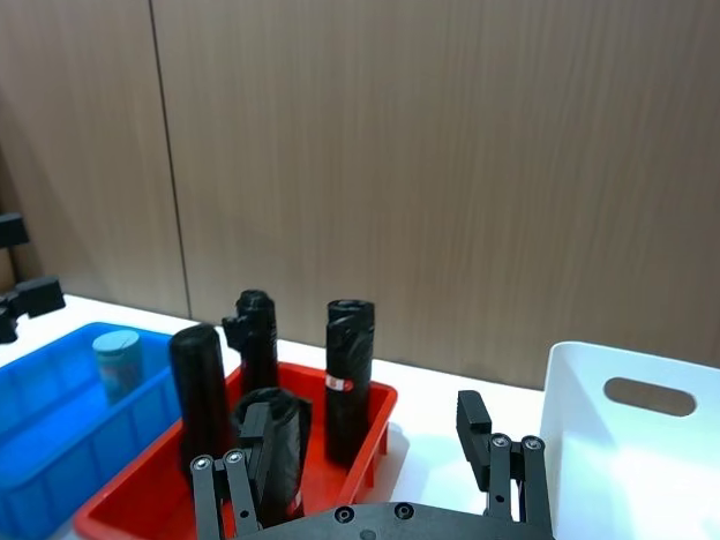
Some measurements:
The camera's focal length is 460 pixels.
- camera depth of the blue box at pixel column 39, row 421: 50.9 centimetres
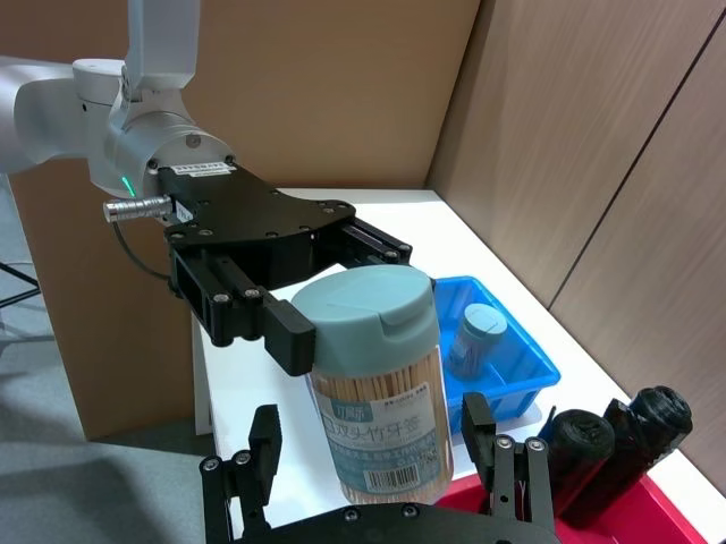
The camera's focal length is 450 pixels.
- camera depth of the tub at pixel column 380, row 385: 13.9 centimetres
